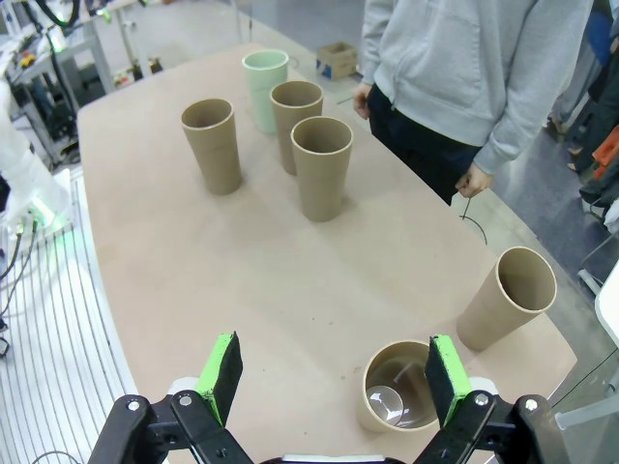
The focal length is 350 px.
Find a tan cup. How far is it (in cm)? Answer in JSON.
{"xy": [321, 139], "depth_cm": 53.1}
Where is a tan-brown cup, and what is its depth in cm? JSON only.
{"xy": [490, 323], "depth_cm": 38.9}
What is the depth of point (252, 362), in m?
0.461
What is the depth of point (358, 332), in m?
0.485
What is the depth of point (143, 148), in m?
0.714
